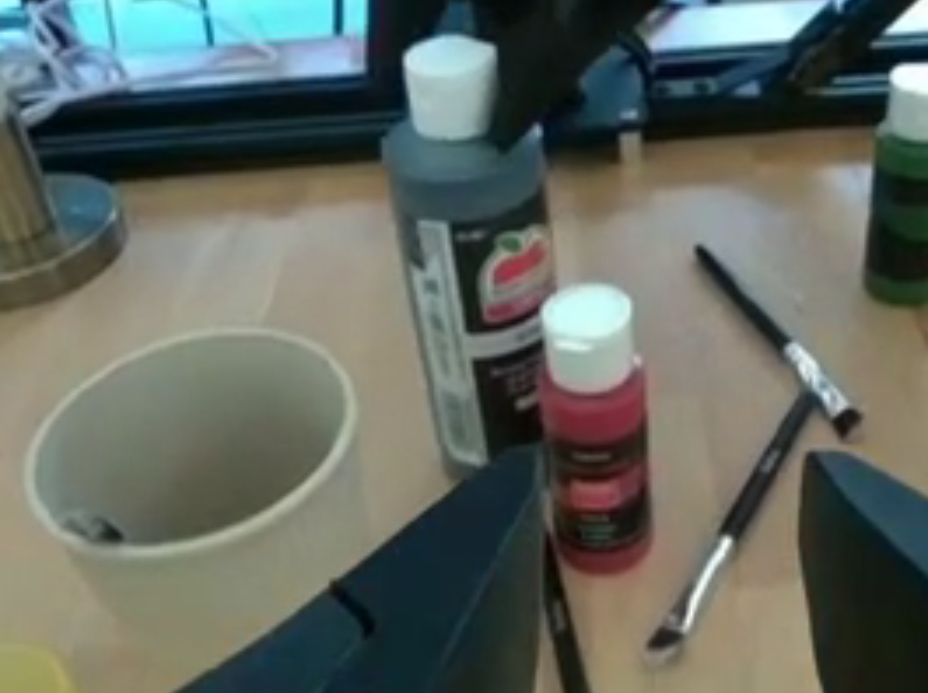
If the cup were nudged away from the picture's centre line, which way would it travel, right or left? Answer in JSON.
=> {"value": "left"}
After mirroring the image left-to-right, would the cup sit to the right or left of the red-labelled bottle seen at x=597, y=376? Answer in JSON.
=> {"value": "right"}
